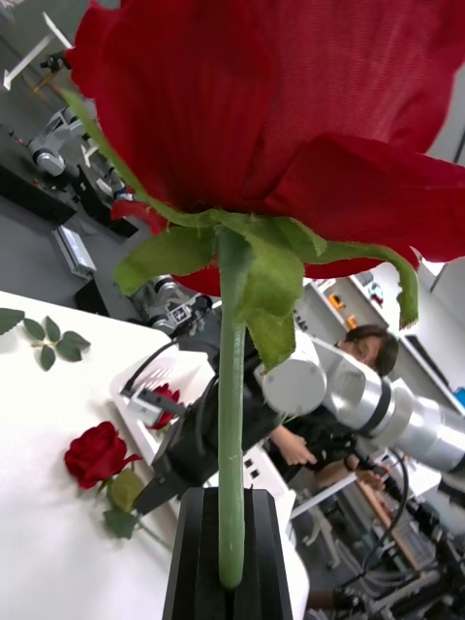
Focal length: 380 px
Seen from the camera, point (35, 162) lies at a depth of 8.6 ft.
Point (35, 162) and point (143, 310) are 4.3 ft apart.
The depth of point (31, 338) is 1.9 ft.
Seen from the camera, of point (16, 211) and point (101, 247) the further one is point (101, 247).
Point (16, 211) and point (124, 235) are 5.5 ft apart.
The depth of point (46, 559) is 1.3 ft.
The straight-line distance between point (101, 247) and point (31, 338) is 9.7 ft.
